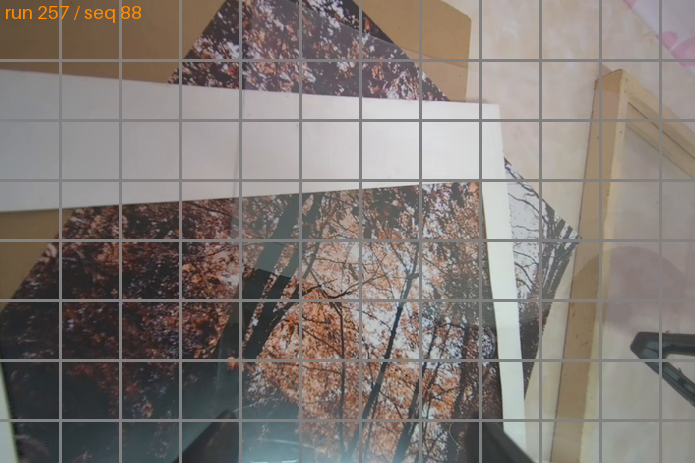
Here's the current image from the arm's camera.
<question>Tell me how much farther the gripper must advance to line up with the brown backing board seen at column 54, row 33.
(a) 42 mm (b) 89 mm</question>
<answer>(b) 89 mm</answer>
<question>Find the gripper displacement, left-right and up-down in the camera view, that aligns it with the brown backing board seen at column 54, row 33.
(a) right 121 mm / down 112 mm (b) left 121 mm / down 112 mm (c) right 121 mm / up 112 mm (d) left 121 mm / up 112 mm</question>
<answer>(d) left 121 mm / up 112 mm</answer>
